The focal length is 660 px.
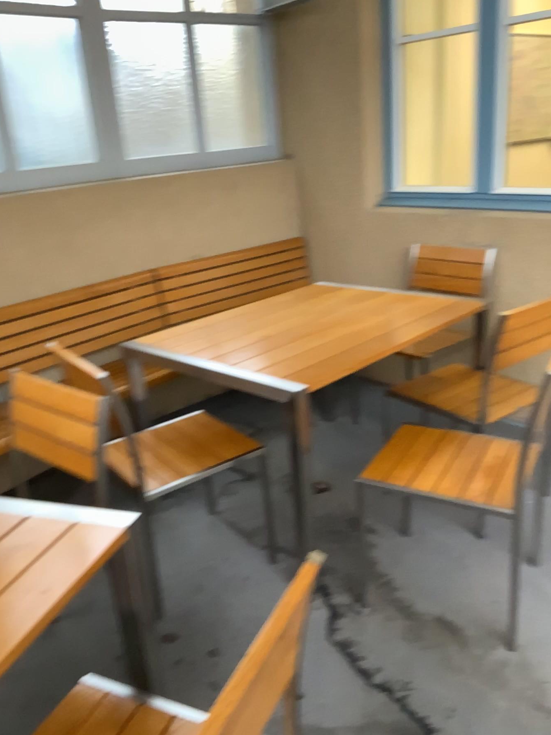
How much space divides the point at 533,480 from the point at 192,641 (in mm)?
1450

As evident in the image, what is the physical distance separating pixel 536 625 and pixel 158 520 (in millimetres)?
1418

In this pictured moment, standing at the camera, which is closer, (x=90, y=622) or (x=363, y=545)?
(x=90, y=622)

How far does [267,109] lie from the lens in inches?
156

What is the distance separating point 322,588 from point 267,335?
0.91 m

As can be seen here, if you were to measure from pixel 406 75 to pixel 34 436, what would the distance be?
10.8ft

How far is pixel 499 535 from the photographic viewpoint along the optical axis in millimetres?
2414

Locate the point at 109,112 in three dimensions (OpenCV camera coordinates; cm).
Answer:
(-83, -128, 333)

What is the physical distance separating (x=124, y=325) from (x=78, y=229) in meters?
0.51

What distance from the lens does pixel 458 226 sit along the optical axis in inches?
128

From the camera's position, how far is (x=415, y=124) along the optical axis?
4072mm

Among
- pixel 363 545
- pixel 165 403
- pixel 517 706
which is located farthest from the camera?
pixel 165 403

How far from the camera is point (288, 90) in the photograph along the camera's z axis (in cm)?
381

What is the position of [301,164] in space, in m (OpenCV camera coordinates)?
(0.15, -1.19, 3.91)

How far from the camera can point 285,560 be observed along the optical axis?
2393mm

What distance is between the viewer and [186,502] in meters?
2.81

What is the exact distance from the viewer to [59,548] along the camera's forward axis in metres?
1.23

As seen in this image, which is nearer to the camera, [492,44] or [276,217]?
[492,44]

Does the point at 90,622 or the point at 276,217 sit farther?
the point at 276,217

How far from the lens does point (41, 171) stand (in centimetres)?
310

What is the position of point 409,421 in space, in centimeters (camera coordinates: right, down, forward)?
(49, 20, 243)

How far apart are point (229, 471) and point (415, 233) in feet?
5.09

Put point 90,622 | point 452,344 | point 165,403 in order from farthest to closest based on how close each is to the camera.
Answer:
point 165,403 > point 452,344 > point 90,622
